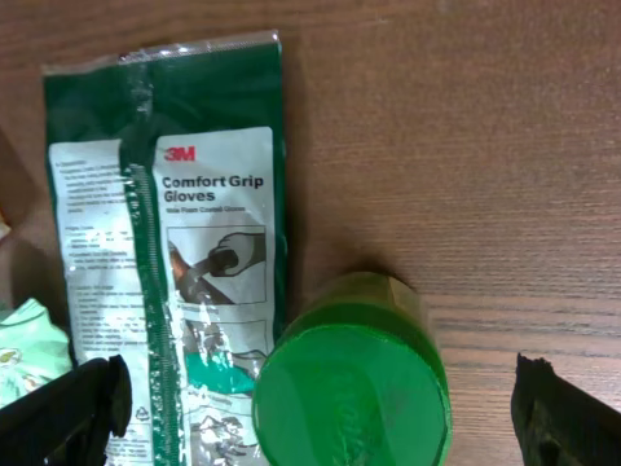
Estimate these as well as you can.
### If your gaze crosses the photo side to side and lands on the pale green pouch later than the green-lidded jar, which edge is it heading toward, right or left?
Left

### If you flipped this picture across its horizontal axis, on which side of the green-lidded jar would the pale green pouch be: left or right?
Left

